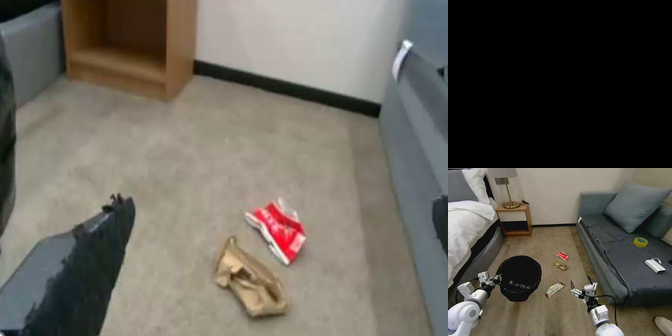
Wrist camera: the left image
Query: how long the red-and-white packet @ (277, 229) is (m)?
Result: I'd guess 0.145m.
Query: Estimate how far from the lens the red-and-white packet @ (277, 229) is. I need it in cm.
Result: Roughly 87.1cm.
